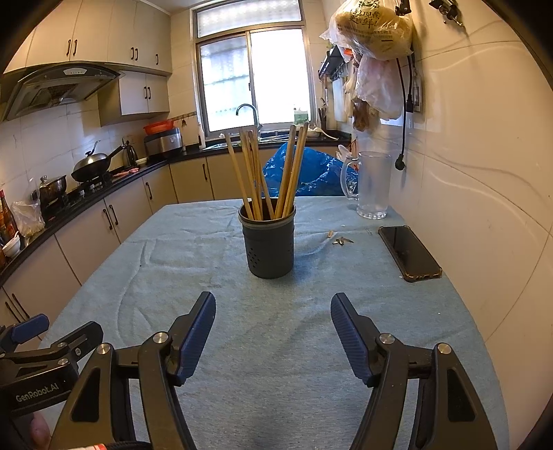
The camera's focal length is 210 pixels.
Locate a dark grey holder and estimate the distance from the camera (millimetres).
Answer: (270,241), 286 millimeters
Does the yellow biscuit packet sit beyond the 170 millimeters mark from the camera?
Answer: I'd need a view that shows the yellow biscuit packet, and this one doesn't.
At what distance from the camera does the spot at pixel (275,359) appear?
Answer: around 204 millimeters
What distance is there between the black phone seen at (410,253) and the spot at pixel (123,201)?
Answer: around 1403 millimeters
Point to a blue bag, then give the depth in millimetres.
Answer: (311,170), 842 millimeters
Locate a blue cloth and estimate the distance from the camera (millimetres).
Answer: (194,249), 406 millimeters
